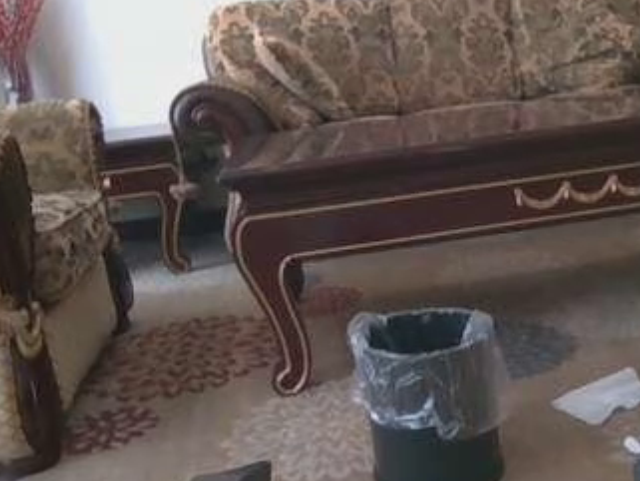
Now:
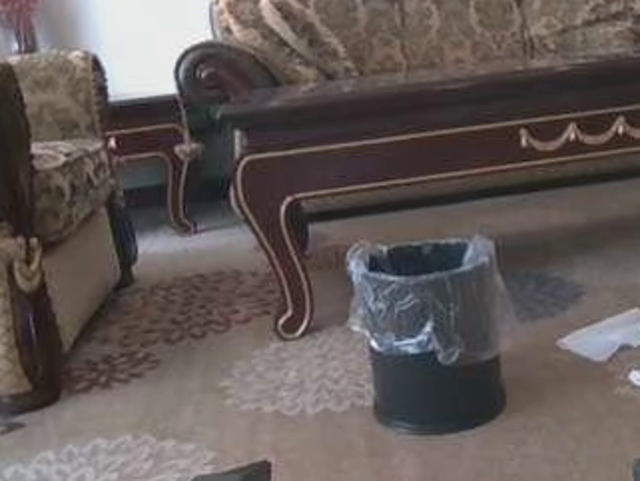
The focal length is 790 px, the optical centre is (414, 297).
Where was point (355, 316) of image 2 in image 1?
[356, 387]
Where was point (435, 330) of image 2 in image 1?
[436, 406]
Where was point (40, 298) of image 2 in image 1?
[42, 362]
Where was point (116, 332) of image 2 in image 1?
[114, 384]
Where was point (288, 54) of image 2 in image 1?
[282, 94]
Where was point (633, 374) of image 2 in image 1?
[628, 440]
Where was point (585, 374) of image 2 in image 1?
[581, 439]
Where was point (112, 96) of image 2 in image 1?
[108, 139]
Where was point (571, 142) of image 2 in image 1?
[565, 200]
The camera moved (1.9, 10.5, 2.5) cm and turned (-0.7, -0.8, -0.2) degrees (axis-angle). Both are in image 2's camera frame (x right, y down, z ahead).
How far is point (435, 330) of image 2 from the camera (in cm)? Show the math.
Same point in image 1: (436, 406)
Lens distortion: small
Without the rotation = (436, 406) rotated by (0.7, 0.8, 0.2) degrees = (447, 396)
Disparity in y = 396 - 330 = 66 px
Pixels from centre = 396 - 297 = 99 px
Depth = (focal length * move down - pixels from centre * move ahead) / disparity = (790 * 10.5 - 99 * 2.5) / 66 = (8295 - 247.5) / 66 = 8047.5 / 66 = 121.9 cm
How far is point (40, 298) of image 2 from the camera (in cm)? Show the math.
Same point in image 1: (42, 362)
Lens distortion: small
Without the rotation = (42, 362) rotated by (0.7, 0.8, 0.2) degrees = (56, 351)
Disparity in y = 351 - 298 = 53 px
Pixels from centre = 351 - 297 = 54 px
Depth = (focal length * move down - pixels from centre * move ahead) / disparity = (790 * 10.5 - 54 * 2.5) / 53 = (8295 - 135) / 53 = 8160 / 53 = 154.0 cm
